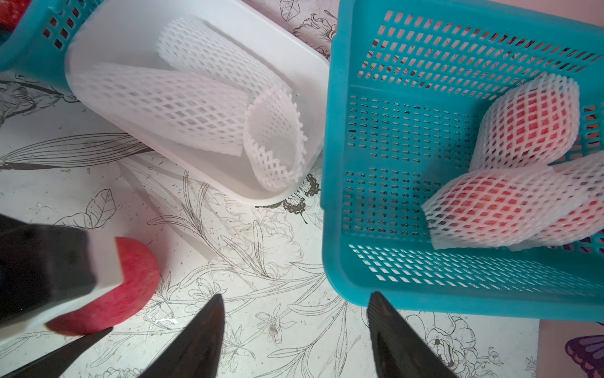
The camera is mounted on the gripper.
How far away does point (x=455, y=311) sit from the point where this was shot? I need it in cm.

About 15.9 centimetres.

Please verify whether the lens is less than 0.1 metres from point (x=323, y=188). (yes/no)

No.

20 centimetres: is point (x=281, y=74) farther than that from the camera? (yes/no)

Yes.

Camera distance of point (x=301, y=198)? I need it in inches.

About 10.5 inches.

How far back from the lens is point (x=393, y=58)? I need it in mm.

About 251 millimetres.

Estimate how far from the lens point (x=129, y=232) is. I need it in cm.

About 23.8 centimetres.

